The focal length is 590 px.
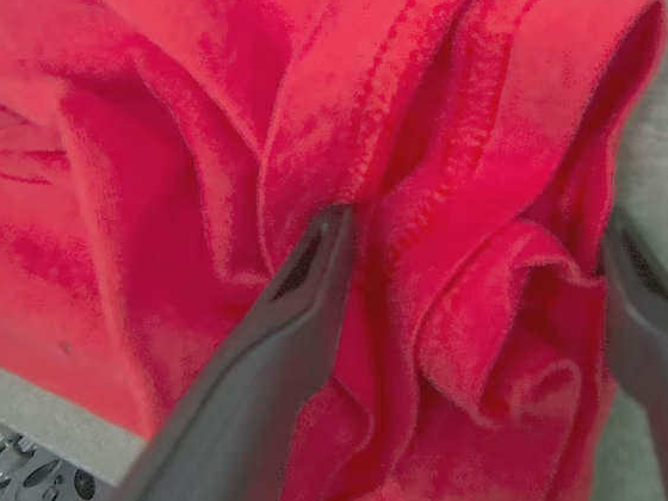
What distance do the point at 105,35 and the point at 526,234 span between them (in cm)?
9.9

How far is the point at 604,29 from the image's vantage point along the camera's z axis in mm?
73

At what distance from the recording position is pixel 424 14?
3.32 inches

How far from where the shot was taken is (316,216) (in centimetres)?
10.5

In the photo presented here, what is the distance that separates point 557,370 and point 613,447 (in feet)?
0.06

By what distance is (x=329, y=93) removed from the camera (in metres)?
0.10

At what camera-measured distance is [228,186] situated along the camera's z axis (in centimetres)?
12.8

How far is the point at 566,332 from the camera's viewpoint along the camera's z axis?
96mm

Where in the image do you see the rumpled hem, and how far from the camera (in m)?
[492,338], 0.091 m

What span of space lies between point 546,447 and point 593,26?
71 millimetres

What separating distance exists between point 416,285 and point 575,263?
27 mm

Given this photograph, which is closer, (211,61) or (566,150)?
(566,150)

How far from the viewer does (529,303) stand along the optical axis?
0.322ft

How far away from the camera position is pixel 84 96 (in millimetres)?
137

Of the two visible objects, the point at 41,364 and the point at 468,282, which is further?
the point at 41,364

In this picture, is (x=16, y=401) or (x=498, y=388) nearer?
(x=498, y=388)

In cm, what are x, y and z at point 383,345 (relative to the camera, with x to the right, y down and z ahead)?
(0.9, 1.7, 11.0)

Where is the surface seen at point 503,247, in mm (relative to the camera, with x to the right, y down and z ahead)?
(27, 0, 90)
